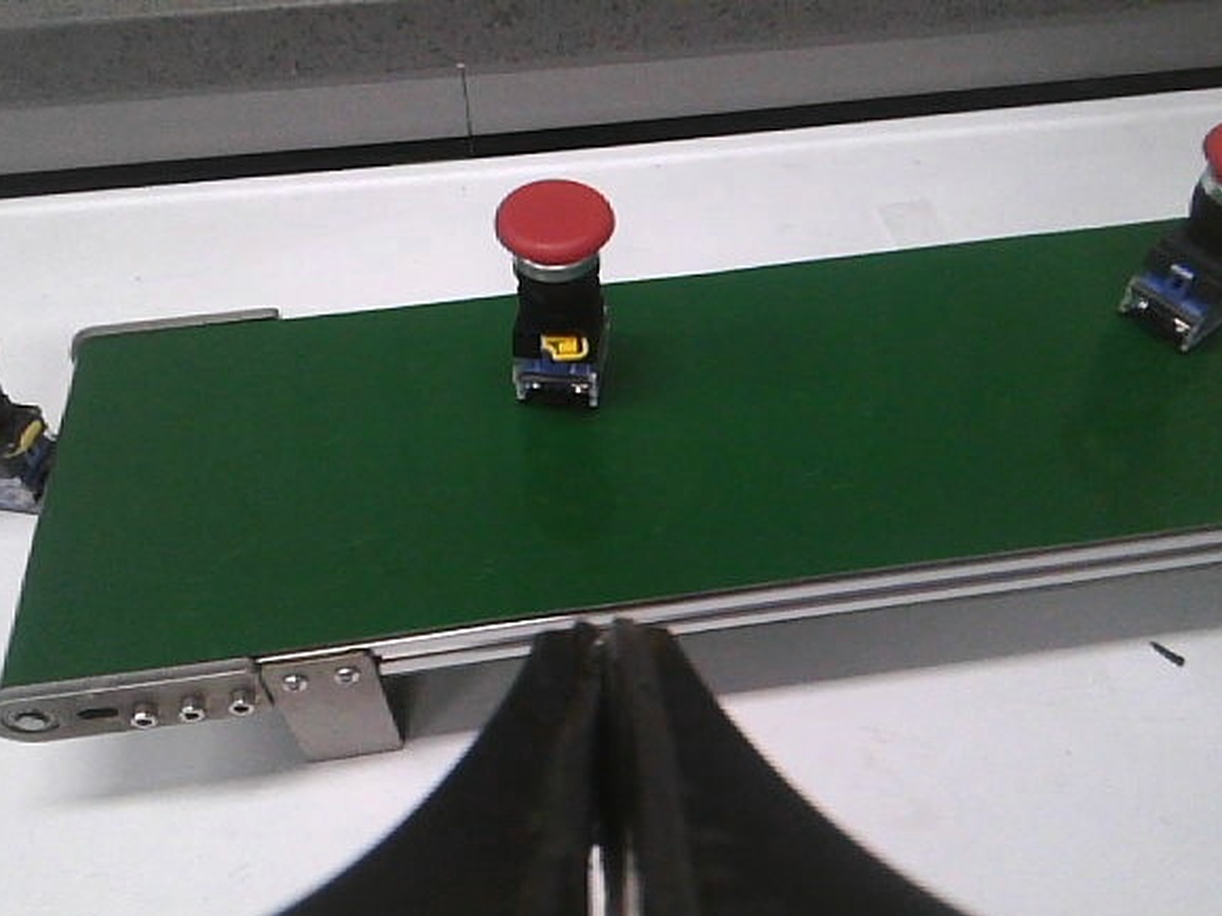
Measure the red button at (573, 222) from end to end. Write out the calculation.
Actual size ~ 3.7 cm
Endpoints: (497, 222), (615, 222)
Apparent size = 615 - 497 = 118 px
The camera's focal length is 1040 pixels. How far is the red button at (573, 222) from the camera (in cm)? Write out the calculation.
Depth = focal length * actual size / apparent size = 1040 * 3.7 / 118 = 32.6 cm
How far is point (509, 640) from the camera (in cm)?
32.4
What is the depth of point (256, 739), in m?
0.37
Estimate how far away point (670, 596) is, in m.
0.32
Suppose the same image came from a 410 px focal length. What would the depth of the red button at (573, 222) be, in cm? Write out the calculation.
Depth = focal length * actual size / apparent size = 410 * 3.7 / 118 = 12.9 cm
